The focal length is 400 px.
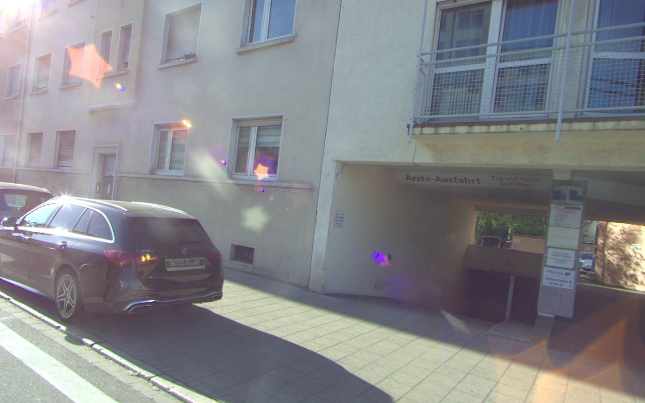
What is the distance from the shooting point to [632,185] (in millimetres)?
8622

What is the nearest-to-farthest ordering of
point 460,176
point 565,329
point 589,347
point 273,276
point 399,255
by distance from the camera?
point 589,347
point 565,329
point 273,276
point 460,176
point 399,255

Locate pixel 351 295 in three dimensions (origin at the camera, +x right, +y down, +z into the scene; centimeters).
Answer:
(63, 199, 884)

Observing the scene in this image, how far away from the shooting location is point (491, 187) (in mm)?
9501

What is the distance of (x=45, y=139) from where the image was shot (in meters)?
15.8

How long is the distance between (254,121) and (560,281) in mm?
7056

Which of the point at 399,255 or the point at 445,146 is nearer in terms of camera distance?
the point at 445,146

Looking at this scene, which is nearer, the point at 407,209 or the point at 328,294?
the point at 328,294

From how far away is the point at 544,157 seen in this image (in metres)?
6.26

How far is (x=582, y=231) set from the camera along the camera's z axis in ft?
23.7

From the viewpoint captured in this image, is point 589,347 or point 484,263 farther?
point 484,263

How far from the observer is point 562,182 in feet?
24.4

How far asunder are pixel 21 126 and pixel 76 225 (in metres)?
16.3

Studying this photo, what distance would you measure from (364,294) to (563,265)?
4.05m

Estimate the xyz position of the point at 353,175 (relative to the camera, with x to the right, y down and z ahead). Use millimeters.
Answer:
(654, -535, 8696)

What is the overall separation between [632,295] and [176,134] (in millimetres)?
15093

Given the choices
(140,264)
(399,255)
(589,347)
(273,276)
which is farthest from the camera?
(399,255)

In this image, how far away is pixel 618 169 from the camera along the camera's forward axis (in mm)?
5974

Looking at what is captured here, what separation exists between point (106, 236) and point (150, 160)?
25.3ft

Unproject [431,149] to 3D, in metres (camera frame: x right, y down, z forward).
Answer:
(1.87, -0.86, 7.16)

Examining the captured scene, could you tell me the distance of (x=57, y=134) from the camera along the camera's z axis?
50.3 feet

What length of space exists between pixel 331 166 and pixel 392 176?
2642 mm

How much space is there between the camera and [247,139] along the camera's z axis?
9814 millimetres
